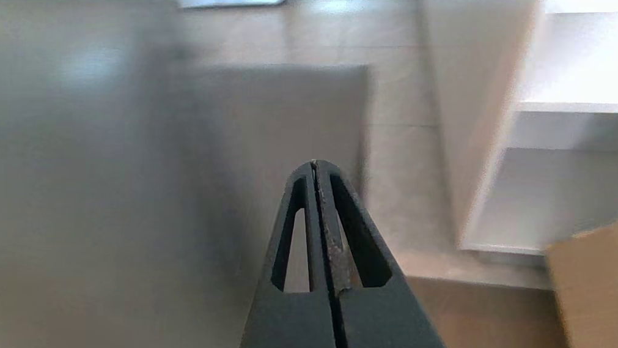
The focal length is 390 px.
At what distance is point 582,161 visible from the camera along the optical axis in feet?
3.34

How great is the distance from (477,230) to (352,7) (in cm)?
177.5

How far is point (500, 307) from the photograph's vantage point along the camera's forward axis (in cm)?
86.6

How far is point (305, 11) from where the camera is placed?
7.492 feet

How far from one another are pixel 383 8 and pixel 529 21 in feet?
6.00

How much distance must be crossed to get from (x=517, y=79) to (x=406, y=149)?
0.71m

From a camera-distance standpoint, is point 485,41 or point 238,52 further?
point 238,52

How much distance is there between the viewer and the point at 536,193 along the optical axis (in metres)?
0.95

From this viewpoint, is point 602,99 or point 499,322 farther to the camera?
point 499,322

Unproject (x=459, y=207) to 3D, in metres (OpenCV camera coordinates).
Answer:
(0.332, 0.075, 0.887)

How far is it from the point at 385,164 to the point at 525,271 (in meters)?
0.48

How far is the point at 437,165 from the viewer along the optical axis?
1226 millimetres

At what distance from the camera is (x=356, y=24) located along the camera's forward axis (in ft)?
6.86

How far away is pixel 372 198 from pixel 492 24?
0.55 m

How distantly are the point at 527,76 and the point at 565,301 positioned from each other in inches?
16.26

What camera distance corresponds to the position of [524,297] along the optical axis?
882 millimetres

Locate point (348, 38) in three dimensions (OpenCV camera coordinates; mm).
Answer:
(193, -668, 1967)

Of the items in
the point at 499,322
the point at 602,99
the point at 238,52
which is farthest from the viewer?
the point at 238,52

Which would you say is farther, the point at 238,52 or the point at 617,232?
the point at 238,52

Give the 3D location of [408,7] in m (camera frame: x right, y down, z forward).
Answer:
(0.545, -0.924, 2.230)

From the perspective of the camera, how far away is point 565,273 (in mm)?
746

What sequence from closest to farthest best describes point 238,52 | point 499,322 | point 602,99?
1. point 602,99
2. point 499,322
3. point 238,52

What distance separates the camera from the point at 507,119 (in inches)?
24.44
